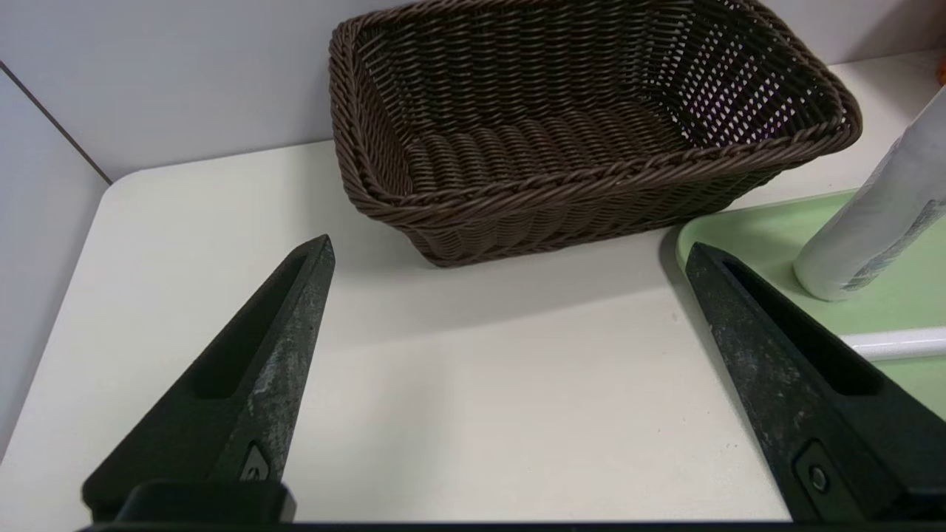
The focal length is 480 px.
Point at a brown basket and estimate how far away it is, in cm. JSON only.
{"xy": [556, 124], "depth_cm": 40.2}
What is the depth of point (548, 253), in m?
0.341
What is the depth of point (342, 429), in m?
0.273
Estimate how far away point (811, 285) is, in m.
0.300
